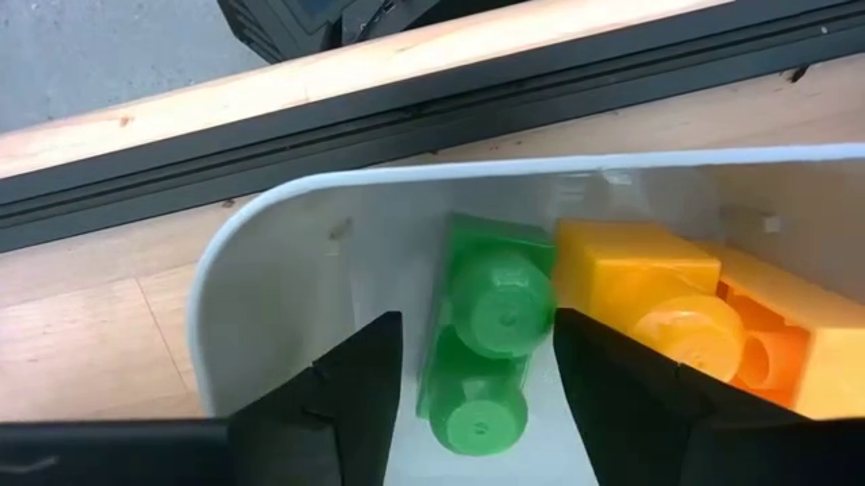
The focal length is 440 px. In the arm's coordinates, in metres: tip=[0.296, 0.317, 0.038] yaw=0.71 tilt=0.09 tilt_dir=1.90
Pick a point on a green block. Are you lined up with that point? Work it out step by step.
Green block: pixel (485, 354)
Going straight down, the gripper lands at: (476, 323)
Gap right in the image ≈ 0.001 m
Gap up in the image ≈ -0.008 m
Image right, in the arm's axes = (cos(yaw), sin(yaw)) = (cos(0.71), sin(0.71)) = (0.758, 0.652)
Image up, in the arm's axes = (-sin(yaw), cos(yaw)) = (-0.652, 0.758)
Move = gap right × image right + gap up × image up = 0.001 × (0.758, 0.652) + (-0.008) × (-0.652, 0.758) = (0.006, -0.005) m
New position = tip + move = (0.296, 0.317) + (0.006, -0.005) = (0.302, 0.312) m
Distance to move = √(0.006² + (-0.005)²) = 0.008 m
Lined up (within 0.02 m)? 0.008 < 0.02, so yes
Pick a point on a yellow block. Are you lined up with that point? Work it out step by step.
Yellow block: pixel (648, 297)
Going straight down, the gripper lands at: (476, 323)
Gap right in the image ≈ 0.035 m
Gap up in the image ≈ 0.012 m
Image right, in the arm's axes = (cos(yaw), sin(yaw)) = (cos(0.71), sin(0.71)) = (0.758, 0.652)
Image up, in the arm's axes = (-sin(yaw), cos(yaw)) = (-0.652, 0.758)
Move = gap right × image right + gap up × image up = 0.035 × (0.758, 0.652) + 0.012 × (-0.652, 0.758) = (0.019, 0.032) m
New position = tip + move = (0.296, 0.317) + (0.019, 0.032) = (0.315, 0.349) m
Distance to move = √(0.019² + 0.032²) = 0.037 m
Lined up (within 0.02 m)? 0.037 ≥ 0.02, so no
